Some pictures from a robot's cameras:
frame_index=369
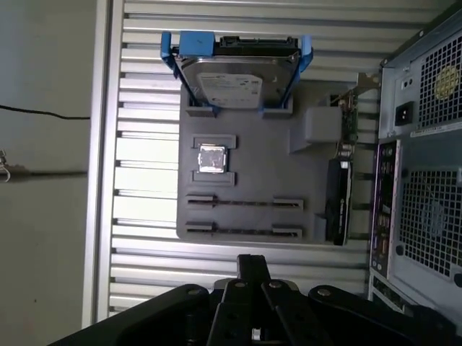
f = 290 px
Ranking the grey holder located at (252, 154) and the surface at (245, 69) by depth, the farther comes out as the grey holder located at (252, 154).
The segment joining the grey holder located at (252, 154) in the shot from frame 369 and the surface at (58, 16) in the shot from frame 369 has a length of 134.1 cm.
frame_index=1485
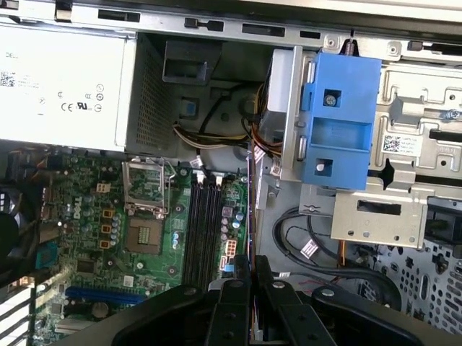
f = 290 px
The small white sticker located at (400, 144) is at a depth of 18.4 cm.
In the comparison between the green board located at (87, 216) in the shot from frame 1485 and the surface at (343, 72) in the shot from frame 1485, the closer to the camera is the surface at (343, 72) in the shot from frame 1485.
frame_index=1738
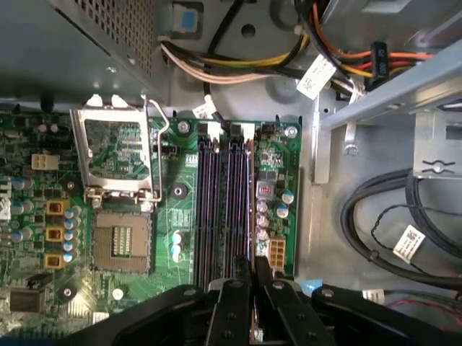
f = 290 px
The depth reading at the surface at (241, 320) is 8.5 cm.
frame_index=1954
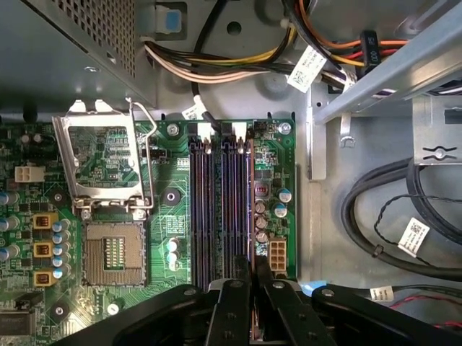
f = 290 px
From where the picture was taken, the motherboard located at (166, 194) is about 18.6 cm away.
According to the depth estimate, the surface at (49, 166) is 18.7 cm from the camera.
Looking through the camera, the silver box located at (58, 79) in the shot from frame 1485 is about 19.2 cm away.
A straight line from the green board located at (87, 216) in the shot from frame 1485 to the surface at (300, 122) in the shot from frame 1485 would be 28.0 cm long.
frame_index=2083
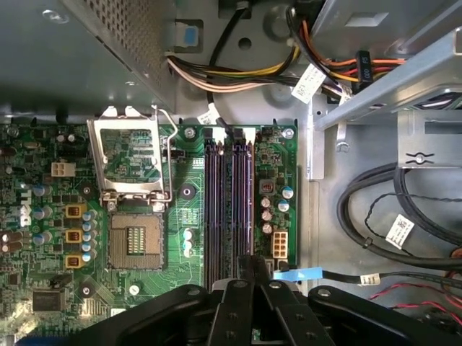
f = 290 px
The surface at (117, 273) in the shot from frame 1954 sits 18.5 cm from the camera.
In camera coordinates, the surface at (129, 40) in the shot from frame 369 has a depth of 37.9 cm.
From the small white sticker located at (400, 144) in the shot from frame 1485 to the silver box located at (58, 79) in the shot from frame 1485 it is 23.3 cm.
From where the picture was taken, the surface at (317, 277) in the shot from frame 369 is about 37.1 cm away.
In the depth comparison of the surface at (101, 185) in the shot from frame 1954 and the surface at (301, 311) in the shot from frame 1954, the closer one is the surface at (301, 311) in the shot from frame 1954.
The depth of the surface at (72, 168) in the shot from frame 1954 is 17.6 cm.
